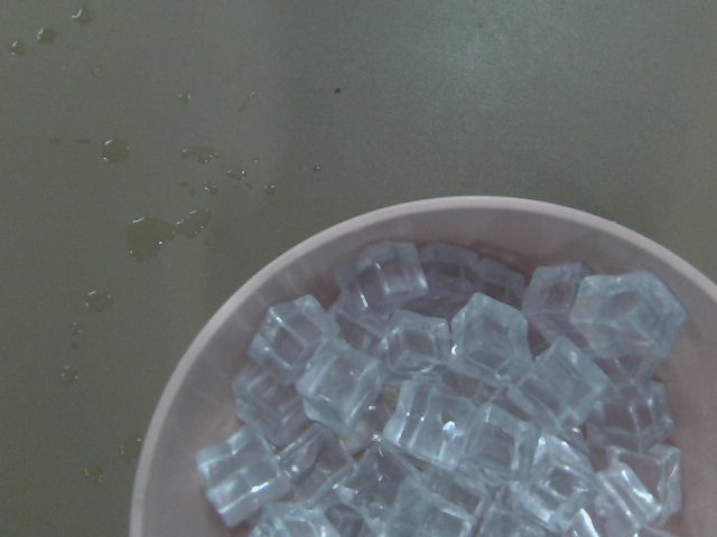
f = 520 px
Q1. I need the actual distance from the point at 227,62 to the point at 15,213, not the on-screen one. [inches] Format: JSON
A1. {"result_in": 5.0}

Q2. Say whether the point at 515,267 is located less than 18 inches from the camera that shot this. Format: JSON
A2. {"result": true}

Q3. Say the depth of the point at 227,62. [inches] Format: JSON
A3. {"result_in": 9.8}

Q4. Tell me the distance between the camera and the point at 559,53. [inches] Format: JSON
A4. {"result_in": 9.6}

